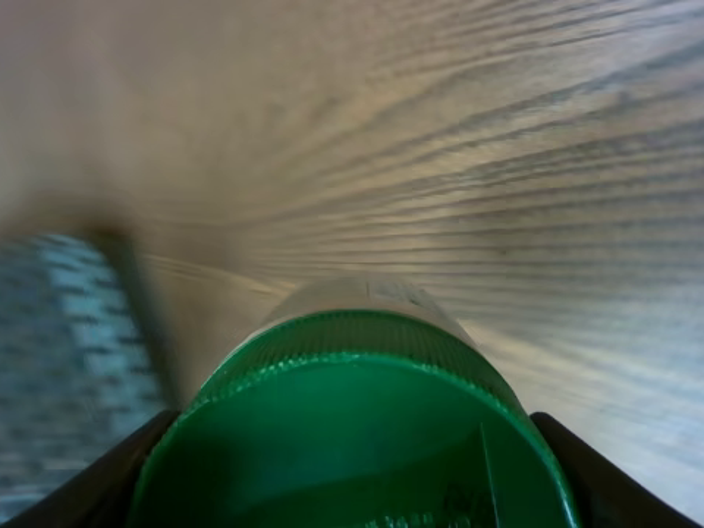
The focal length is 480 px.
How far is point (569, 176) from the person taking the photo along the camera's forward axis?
18.1cm

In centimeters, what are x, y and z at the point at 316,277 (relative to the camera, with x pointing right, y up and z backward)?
(-2.4, -0.9, -32.0)

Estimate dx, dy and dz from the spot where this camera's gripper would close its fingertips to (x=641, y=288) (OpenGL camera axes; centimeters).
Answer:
(10.8, 2.5, -8.1)

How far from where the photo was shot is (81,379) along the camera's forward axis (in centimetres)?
48.2

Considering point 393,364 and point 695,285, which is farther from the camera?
point 695,285

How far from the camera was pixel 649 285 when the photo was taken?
174 millimetres

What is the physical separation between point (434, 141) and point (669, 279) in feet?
0.361

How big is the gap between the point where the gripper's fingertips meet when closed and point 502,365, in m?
0.160

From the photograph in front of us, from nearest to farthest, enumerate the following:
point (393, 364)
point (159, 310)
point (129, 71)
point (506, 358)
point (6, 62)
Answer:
point (393, 364) → point (506, 358) → point (129, 71) → point (159, 310) → point (6, 62)

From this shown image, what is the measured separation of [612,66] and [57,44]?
1.779 feet

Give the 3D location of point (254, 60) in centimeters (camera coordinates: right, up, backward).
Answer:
(-5.9, 12.2, -28.6)

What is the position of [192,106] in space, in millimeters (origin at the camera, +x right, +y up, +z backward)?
(-118, 117, -354)

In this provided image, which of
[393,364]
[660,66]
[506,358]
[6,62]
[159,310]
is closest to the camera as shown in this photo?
[393,364]

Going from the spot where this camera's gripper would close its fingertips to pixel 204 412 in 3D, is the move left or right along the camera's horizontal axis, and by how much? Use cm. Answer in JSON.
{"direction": "left", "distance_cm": 2.5}

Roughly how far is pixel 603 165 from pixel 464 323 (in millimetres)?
104

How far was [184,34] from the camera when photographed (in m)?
0.329

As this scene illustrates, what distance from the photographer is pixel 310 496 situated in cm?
8.5

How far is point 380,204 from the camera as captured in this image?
0.255 meters

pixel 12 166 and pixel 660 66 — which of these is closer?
pixel 660 66

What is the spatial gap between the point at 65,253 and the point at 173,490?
48.8cm

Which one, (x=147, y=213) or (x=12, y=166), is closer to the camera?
(x=147, y=213)

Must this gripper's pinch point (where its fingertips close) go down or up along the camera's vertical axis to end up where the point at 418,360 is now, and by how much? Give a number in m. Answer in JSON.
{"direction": "up", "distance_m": 0.020}

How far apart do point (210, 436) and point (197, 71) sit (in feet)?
1.025

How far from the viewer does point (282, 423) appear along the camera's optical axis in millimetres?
82

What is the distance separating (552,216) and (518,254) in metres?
0.024

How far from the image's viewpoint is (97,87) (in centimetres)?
46.4

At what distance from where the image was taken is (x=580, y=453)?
73 mm
